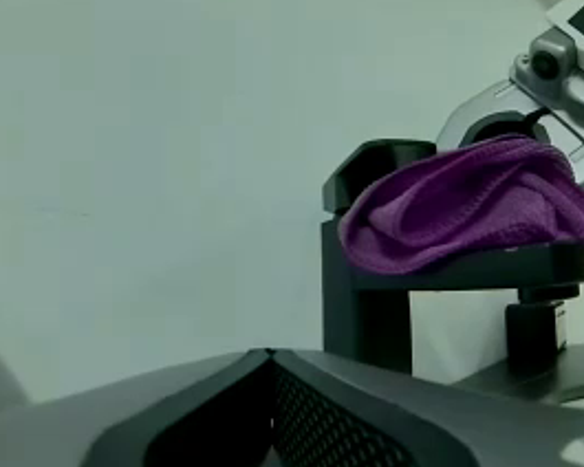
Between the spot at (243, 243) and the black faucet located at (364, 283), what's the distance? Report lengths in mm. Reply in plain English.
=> That's roughly 92 mm.
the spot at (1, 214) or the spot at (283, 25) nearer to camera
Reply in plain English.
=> The spot at (1, 214), I think.
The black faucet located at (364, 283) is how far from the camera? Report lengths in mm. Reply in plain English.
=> Roughly 185 mm from the viewpoint.
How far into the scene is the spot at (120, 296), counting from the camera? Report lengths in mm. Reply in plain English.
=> Roughly 185 mm.
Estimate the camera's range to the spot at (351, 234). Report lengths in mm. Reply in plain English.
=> 162 mm.
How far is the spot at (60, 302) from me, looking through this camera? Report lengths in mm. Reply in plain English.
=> Close to 166 mm.
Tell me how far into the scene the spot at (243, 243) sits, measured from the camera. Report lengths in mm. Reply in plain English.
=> Looks like 234 mm.
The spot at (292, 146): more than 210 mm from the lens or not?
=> yes
